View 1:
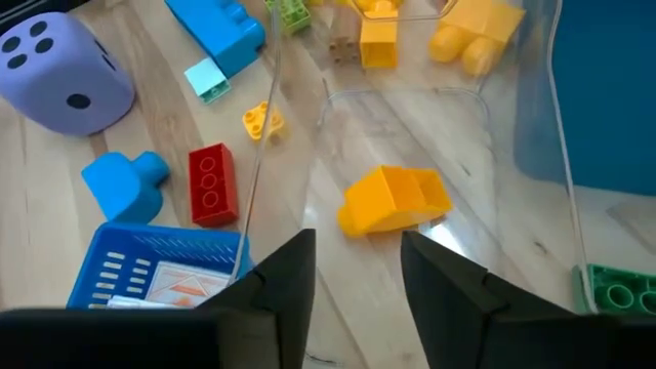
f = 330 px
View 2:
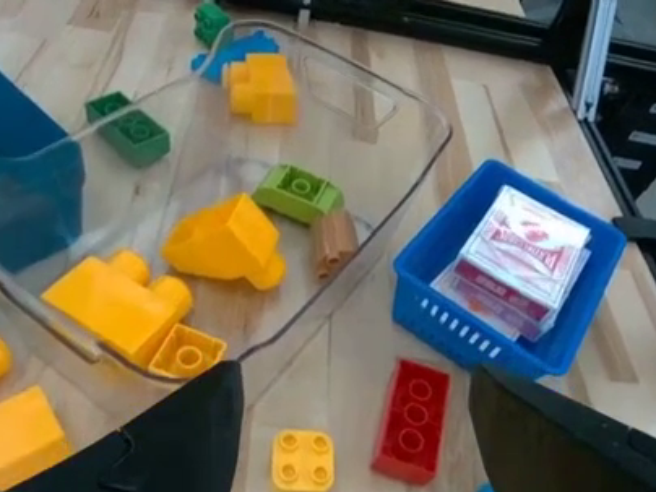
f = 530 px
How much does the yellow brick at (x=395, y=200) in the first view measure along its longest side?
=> 3.1 in
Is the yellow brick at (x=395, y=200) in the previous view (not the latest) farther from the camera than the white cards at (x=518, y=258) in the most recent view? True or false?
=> false
